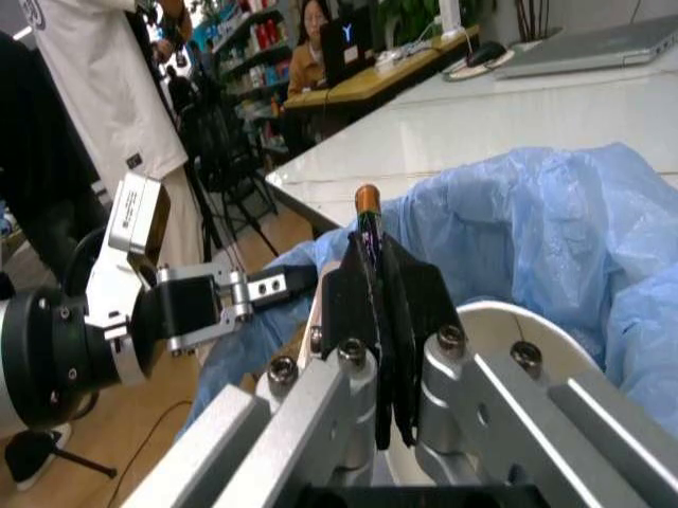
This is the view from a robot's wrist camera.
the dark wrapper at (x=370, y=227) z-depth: 0.140 m
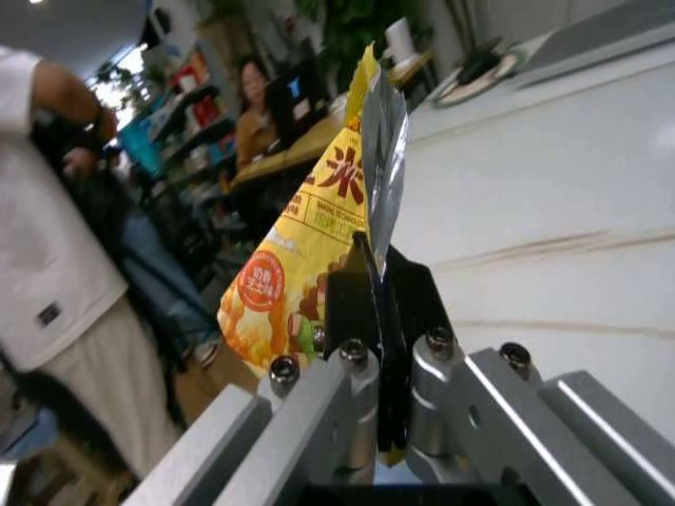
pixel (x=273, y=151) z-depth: 1.887 m
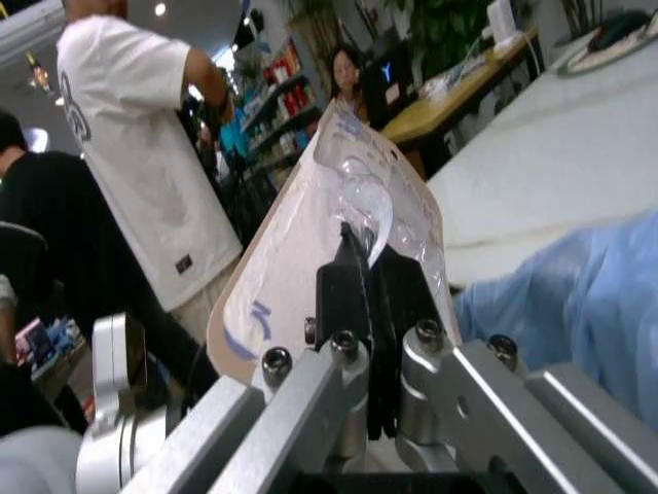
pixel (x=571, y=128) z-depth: 0.568 m
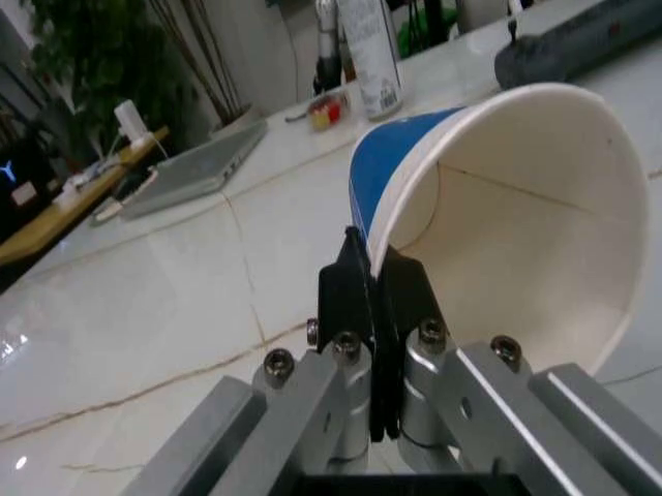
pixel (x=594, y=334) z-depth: 0.127 m
